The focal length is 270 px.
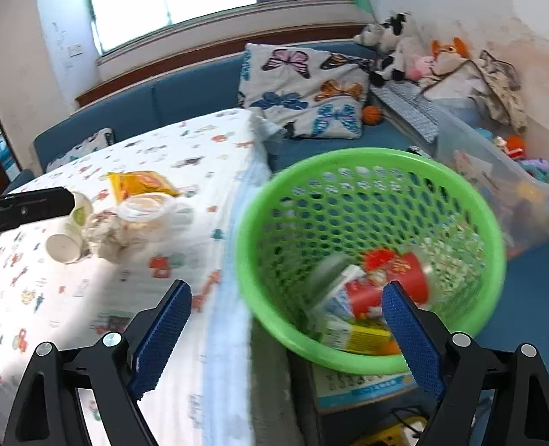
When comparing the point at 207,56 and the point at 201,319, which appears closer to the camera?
the point at 201,319

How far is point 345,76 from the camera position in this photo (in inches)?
40.70

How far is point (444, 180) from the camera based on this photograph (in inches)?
10.62

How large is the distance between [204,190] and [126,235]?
0.121 meters

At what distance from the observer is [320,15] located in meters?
1.473

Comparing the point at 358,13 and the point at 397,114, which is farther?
the point at 358,13

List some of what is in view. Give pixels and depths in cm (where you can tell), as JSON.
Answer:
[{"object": "green basket", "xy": [450, 174], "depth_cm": 26.3}, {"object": "red can", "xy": [398, 274]}, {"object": "table", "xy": [180, 366], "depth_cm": 17.5}, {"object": "carton", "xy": [354, 331], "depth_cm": 31.7}]

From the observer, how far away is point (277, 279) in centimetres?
30.9

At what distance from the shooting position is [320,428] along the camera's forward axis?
1.153ft

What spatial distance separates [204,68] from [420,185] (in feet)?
3.915

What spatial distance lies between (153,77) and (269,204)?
1.427m

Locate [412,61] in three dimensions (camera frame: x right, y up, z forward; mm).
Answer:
(565, 665, 860)

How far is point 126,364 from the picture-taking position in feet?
0.212

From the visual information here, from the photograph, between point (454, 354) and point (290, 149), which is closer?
point (454, 354)

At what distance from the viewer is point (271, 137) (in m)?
0.591

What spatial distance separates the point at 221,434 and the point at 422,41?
1.374 m

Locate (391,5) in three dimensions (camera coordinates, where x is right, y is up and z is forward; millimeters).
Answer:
(593, 1125, 950)

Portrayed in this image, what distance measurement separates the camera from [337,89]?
3.431 feet
